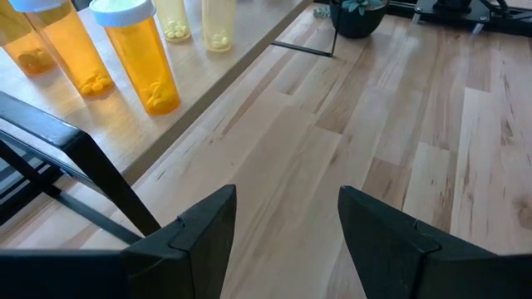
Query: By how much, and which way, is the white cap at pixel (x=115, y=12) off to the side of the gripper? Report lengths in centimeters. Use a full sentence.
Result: The side offset from the fingertips to the white cap at pixel (x=115, y=12) works out to 8.5 cm left.
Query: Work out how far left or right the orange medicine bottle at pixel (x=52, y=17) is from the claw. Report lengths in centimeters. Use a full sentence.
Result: With respect to the gripper tips, the lateral displacement of the orange medicine bottle at pixel (x=52, y=17) is 13.1 cm left.
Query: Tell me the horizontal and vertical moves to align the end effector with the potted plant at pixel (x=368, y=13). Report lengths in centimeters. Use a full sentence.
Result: The in-plane displacement between the gripper axis and the potted plant at pixel (x=368, y=13) amounts to 15.7 cm right and 12.0 cm up.
